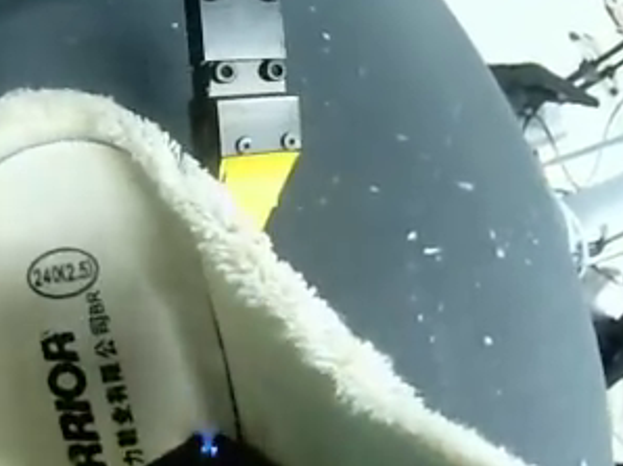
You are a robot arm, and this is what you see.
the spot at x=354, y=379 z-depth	71 millimeters
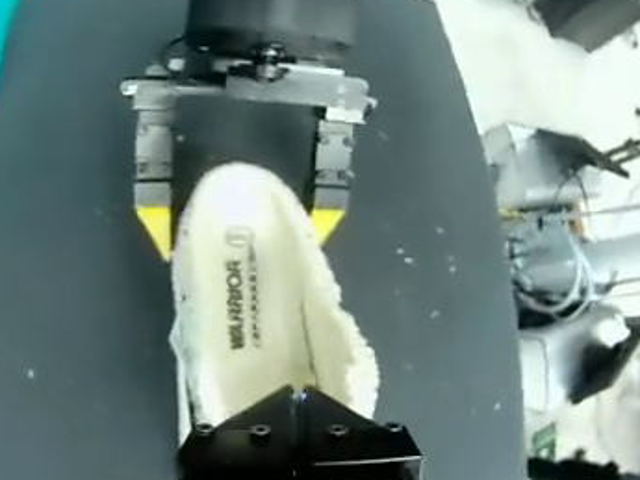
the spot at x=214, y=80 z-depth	188 millimeters
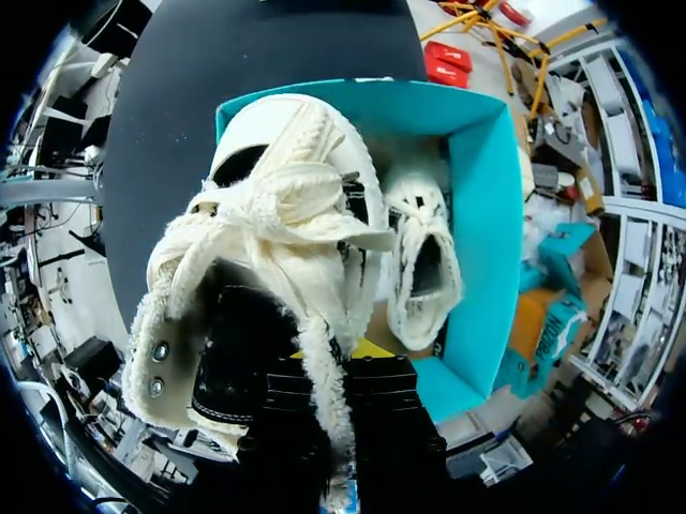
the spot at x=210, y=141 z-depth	278 millimeters
